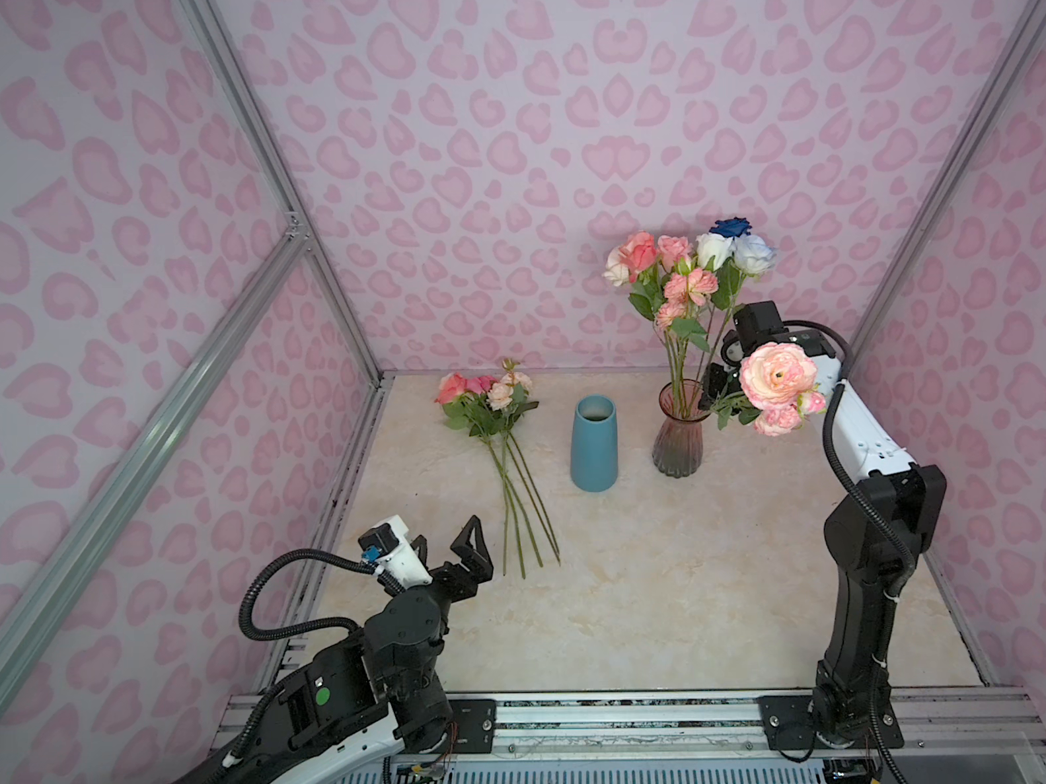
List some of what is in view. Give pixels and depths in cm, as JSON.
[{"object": "aluminium base rail", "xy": [482, 738], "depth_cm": 73.4}, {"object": "teal ceramic vase", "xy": [594, 448], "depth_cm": 93.3}, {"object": "diagonal aluminium frame bar", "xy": [88, 537], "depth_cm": 52.7}]
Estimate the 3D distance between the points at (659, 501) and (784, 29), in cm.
81.8
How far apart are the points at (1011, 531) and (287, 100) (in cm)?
138.0
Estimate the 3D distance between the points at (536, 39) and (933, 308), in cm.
87.0
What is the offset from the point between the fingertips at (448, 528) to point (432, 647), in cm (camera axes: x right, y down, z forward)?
3.5, 8.0, -18.7
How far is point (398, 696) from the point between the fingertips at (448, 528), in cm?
22.1
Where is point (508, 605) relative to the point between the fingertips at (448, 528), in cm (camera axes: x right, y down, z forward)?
5.6, 17.8, 17.8
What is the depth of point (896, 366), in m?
1.089
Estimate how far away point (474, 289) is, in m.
1.089
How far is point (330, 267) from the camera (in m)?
1.029
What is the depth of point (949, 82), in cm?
79.0
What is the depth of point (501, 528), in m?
0.945
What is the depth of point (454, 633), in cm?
84.2
